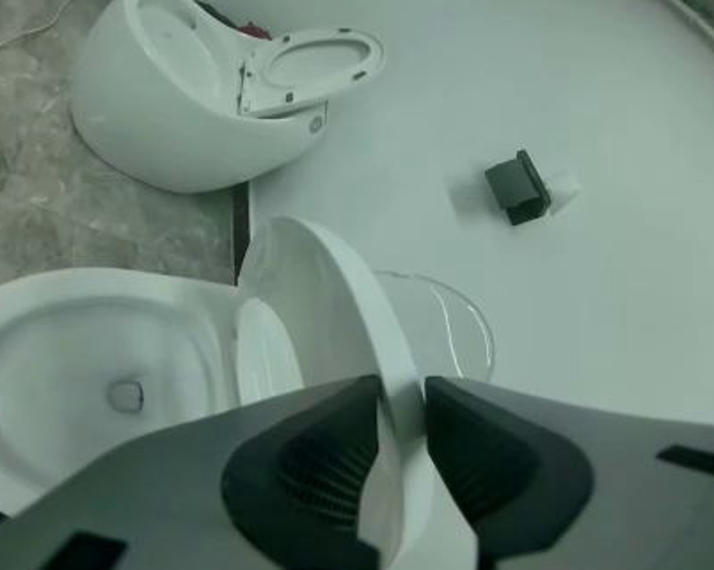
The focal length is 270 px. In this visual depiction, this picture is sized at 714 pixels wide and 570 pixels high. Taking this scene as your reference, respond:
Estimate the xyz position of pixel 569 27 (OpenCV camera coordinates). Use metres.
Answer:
(0.905, -1.126, 0.622)

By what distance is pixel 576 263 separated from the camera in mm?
602

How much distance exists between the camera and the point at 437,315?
0.49 m

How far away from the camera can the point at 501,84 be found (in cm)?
73.8

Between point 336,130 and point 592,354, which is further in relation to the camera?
point 336,130

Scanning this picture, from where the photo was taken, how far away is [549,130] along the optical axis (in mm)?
657

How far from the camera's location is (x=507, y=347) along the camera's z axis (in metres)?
0.66

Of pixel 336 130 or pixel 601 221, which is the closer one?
pixel 601 221

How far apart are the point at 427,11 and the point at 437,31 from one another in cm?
17.6

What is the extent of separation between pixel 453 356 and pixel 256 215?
0.97 meters

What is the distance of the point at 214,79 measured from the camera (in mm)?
648

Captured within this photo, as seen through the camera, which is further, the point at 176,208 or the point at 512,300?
the point at 176,208

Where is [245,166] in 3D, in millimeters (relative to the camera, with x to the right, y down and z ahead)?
(-348, -351, 754)

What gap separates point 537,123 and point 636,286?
0.62m

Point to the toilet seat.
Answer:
[343, 318]

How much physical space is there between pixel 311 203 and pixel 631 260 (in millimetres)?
1090

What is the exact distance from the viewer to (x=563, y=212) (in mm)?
627

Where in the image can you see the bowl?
[64, 380]

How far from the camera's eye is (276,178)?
109.0cm
